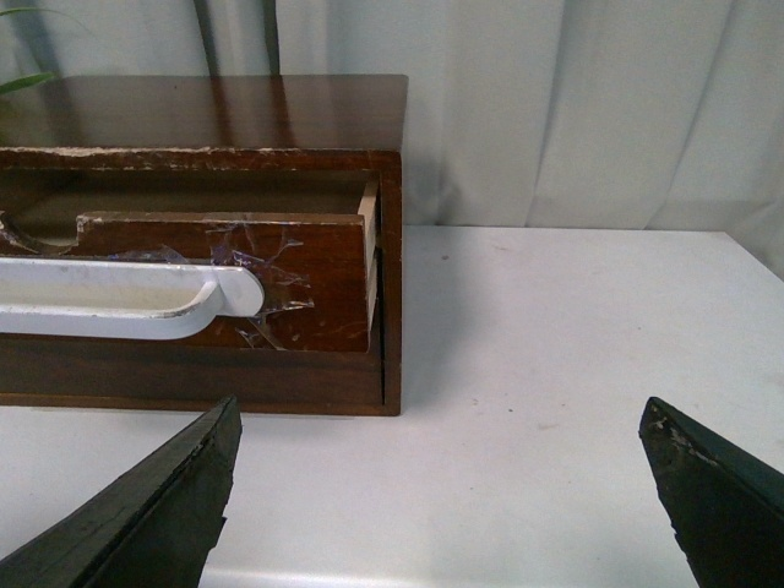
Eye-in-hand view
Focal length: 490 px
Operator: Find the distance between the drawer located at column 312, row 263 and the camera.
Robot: about 24.1 cm
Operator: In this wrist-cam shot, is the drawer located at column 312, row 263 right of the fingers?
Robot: no
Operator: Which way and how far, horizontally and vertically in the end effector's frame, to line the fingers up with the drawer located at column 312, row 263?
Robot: left by 4.8 cm; down by 3.6 cm
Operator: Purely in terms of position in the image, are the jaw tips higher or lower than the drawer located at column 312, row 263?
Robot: lower
